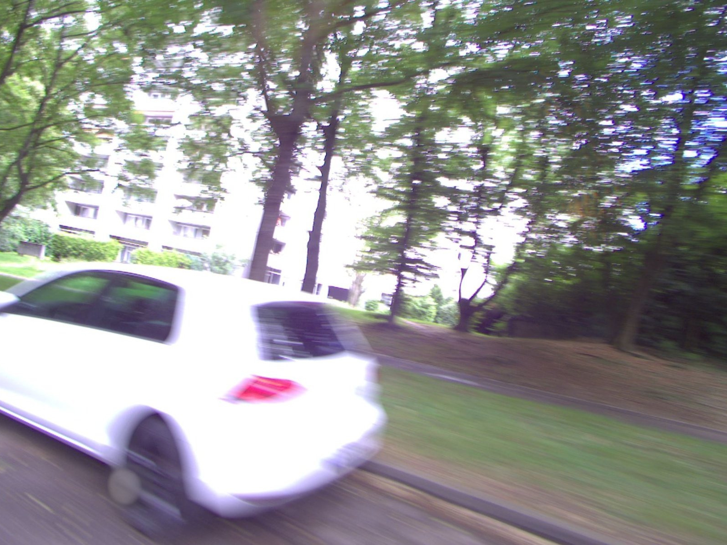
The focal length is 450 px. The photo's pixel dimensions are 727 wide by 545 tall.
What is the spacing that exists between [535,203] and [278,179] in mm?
7398

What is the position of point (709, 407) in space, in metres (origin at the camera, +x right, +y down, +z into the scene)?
(7.28, 2.74, 9.84)

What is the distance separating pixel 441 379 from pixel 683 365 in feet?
26.4

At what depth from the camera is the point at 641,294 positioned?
44.5ft

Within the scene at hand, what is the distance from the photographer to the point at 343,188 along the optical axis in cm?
2061

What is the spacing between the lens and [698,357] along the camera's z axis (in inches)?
501

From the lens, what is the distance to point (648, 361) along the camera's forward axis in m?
12.8

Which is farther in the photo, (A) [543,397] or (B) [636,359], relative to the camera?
(B) [636,359]

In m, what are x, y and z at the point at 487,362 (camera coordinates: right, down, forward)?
(3.28, 2.31, 12.08)

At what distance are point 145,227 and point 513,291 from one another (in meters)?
38.8

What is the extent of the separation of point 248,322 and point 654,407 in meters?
10.1

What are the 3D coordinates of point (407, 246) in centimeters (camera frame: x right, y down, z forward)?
(152, -86, 1565)

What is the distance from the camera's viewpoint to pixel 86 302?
3.00m

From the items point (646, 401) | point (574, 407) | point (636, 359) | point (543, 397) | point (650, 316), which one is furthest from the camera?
point (650, 316)

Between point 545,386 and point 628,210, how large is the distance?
26.9 feet

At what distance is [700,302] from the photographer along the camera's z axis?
14.1 meters

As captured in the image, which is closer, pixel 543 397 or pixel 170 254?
pixel 543 397

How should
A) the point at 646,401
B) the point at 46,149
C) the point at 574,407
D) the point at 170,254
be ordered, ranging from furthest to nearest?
the point at 170,254 > the point at 46,149 > the point at 646,401 > the point at 574,407

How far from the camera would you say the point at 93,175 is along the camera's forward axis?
15.4m

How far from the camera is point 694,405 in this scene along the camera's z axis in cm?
989

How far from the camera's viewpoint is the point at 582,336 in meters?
15.8

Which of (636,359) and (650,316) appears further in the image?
(650,316)

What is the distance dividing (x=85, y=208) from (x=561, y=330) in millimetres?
50776
